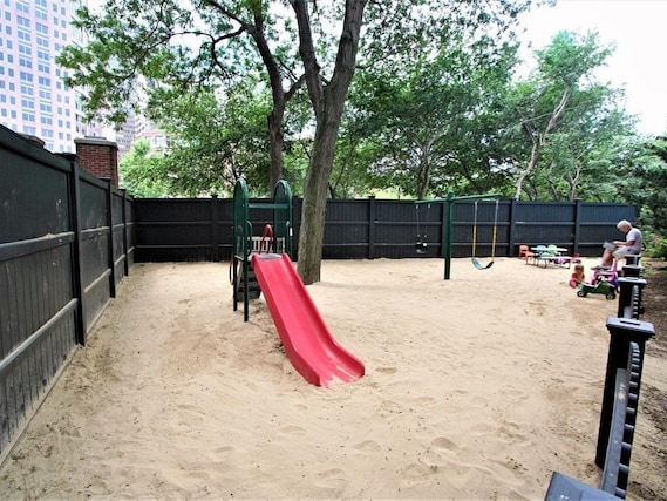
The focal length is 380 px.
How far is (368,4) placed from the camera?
382 inches

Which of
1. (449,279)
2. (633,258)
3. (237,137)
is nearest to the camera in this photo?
(633,258)

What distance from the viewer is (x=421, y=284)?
300 inches

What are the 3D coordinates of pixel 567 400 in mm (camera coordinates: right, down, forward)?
(1816, 1166, 3020)

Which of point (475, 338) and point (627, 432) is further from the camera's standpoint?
point (475, 338)

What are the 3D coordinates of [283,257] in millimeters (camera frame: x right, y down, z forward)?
(-665, 93, 4925)

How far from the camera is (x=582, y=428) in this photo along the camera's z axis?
2.62 m

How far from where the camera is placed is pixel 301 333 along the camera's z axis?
3.87 metres

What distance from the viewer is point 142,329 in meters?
4.41

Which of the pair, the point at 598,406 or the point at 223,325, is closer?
the point at 598,406

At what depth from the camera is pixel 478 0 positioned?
28.9 ft

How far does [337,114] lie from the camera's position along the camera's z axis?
6923 millimetres

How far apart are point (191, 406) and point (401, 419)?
153 centimetres

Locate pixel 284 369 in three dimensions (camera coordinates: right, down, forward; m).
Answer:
(-0.46, 1.10, 3.49)

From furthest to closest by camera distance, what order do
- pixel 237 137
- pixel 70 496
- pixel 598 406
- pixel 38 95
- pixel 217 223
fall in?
1. pixel 38 95
2. pixel 237 137
3. pixel 217 223
4. pixel 598 406
5. pixel 70 496

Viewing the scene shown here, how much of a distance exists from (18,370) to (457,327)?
4.30 m

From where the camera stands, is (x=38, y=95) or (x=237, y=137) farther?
(x=38, y=95)

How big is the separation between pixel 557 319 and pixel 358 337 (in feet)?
9.72

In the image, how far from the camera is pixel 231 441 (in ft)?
7.68

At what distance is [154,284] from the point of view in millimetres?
7001

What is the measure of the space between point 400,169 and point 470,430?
16990 mm

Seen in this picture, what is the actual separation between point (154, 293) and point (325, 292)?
9.37 ft

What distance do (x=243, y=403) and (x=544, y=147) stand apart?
1822 cm
